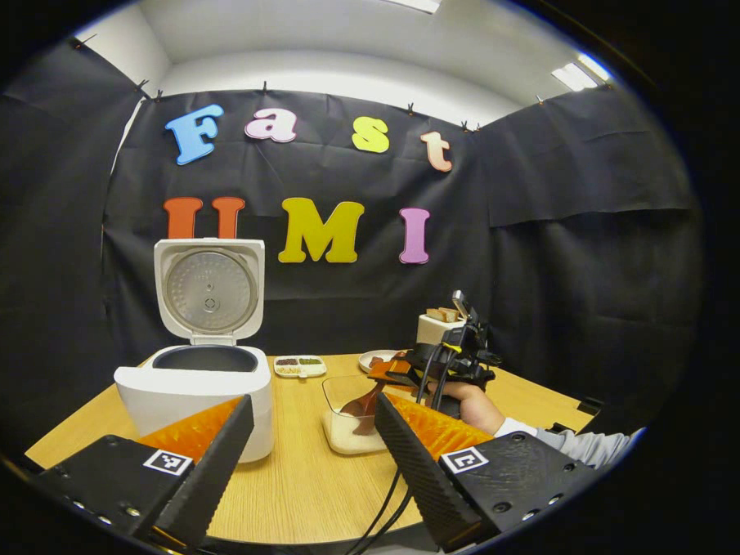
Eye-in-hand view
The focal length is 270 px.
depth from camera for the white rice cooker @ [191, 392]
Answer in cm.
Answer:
20.2cm
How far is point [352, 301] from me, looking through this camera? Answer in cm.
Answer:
104.7cm
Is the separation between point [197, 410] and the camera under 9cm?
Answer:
No
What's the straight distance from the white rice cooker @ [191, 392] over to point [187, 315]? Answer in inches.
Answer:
11.1in
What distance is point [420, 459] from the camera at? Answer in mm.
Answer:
77mm
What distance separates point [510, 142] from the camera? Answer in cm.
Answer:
102.0cm
